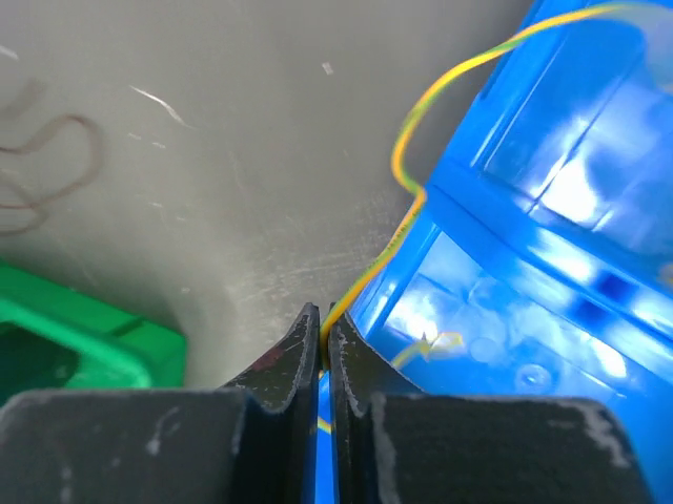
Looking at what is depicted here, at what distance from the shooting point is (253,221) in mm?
279

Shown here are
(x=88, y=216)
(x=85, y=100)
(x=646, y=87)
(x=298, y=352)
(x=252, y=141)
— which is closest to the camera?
(x=298, y=352)

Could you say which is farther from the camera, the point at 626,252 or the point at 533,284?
the point at 626,252

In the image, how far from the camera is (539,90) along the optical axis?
21.0 centimetres

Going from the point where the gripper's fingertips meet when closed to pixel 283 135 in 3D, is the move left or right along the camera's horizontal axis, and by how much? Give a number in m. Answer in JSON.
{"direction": "left", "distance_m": 0.030}

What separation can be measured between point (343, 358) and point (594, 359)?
207mm

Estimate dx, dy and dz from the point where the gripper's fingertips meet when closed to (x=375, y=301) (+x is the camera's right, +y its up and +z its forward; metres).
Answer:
(0.024, -0.003, 0.060)

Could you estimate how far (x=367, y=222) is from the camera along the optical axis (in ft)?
0.843

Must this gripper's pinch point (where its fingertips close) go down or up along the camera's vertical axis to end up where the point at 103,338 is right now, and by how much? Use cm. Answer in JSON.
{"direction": "down", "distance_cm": 3.5}

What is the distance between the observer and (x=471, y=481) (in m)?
0.030

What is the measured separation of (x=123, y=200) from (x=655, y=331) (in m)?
0.321

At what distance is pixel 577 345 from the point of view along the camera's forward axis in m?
0.236

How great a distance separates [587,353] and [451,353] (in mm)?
76

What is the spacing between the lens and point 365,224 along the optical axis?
258 millimetres

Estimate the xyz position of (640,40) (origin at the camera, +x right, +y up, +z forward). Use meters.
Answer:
(0.144, 0.102, 0.194)

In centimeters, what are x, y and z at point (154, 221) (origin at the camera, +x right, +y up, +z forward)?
(-13.5, 2.6, 30.3)

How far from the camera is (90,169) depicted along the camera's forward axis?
0.308 m

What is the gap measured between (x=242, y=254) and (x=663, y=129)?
0.821ft

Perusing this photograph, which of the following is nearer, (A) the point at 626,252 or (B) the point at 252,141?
(A) the point at 626,252

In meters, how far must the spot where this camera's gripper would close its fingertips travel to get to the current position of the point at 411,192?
0.122

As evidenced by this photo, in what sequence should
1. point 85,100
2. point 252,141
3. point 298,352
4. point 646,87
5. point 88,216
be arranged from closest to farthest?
point 298,352 → point 646,87 → point 252,141 → point 85,100 → point 88,216

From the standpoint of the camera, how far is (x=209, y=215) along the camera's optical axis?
0.946ft

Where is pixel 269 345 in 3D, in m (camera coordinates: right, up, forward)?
(-0.049, -0.066, 0.301)

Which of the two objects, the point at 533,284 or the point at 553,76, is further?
the point at 553,76

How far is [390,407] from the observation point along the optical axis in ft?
0.111

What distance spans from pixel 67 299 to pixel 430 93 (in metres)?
0.306

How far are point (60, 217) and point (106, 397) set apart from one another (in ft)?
1.182
